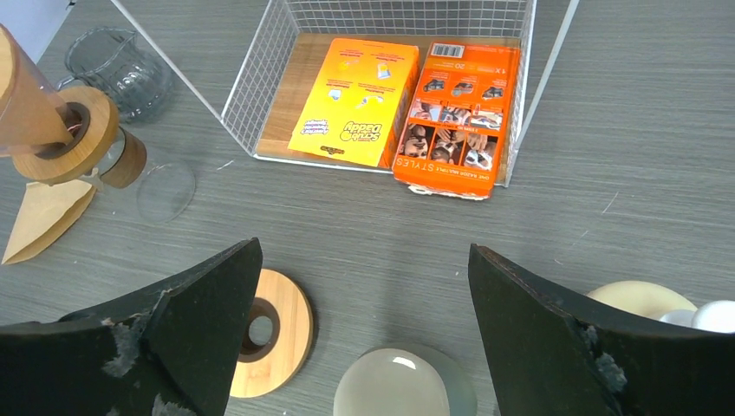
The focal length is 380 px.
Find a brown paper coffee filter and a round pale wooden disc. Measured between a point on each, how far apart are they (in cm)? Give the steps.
Brown paper coffee filter: pixel (55, 204), depth ≈ 48.8 cm
Round pale wooden disc: pixel (269, 363), depth ≈ 34.7 cm
Offset in the image plane ≈ 35.4 cm
Depth offset = 48.8 - 34.7 = 14.1 cm
Distance = sqrt(offset in the image plane^2 + depth offset^2) = sqrt(35.4^2 + 14.1^2) = 38.1 cm
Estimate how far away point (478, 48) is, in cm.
41.8
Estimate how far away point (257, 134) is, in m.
0.460
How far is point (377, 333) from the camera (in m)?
0.364
